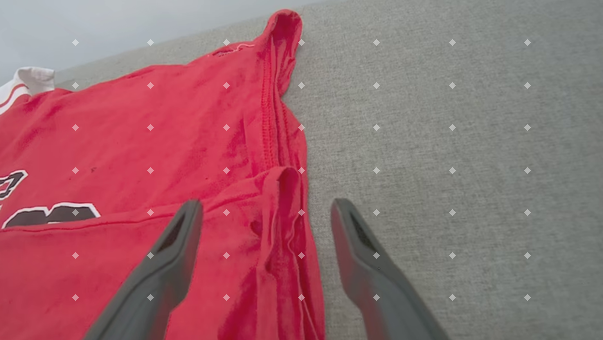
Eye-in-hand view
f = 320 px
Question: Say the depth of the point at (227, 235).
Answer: 16.7 centimetres from the camera.

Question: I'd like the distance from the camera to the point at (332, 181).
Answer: 18.7 centimetres.

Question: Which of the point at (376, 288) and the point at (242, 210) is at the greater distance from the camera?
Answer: That's the point at (242, 210).

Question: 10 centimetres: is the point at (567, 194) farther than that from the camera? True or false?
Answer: True

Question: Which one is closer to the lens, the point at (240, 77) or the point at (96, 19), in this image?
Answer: Pretty sure it's the point at (240, 77).

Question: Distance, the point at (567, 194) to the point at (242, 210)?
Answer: Somewhere around 16.0 centimetres.

